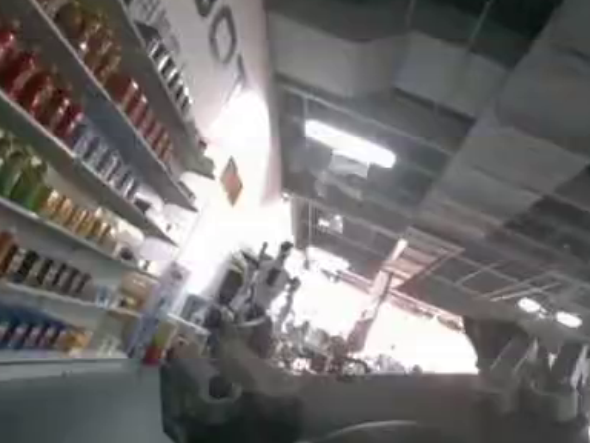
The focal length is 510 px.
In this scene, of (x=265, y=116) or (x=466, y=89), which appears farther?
(x=265, y=116)

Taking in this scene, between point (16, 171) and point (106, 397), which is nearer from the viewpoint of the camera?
point (16, 171)

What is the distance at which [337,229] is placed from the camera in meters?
9.76

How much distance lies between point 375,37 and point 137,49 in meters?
2.94

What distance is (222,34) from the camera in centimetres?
448.1

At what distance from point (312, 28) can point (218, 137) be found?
1.52 m

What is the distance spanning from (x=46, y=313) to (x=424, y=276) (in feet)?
24.51

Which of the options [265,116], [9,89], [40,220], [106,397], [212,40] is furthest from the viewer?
[265,116]

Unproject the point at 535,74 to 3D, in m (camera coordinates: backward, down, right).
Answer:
(-3.884, -1.183, 1.940)

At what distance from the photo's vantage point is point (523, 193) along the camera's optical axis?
593.2 cm

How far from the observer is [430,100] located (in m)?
6.11

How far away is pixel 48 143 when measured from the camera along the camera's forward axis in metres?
2.29

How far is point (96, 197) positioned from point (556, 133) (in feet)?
12.69

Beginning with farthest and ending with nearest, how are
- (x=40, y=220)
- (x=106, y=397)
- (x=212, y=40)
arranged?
(x=212, y=40) → (x=106, y=397) → (x=40, y=220)

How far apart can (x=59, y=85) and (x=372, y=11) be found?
11.744 feet

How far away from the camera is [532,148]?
16.172ft

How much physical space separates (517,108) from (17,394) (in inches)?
167.45

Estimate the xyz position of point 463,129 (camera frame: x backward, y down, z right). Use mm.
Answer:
(-6154, -1142, 2108)

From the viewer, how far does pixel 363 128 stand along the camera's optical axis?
705.7cm

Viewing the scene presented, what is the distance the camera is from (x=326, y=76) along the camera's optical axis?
586.3 centimetres

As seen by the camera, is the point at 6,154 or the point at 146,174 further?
the point at 146,174

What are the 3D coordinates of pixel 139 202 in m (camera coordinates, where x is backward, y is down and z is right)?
(-3.787, -0.141, -1.107)

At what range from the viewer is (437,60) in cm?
515.9
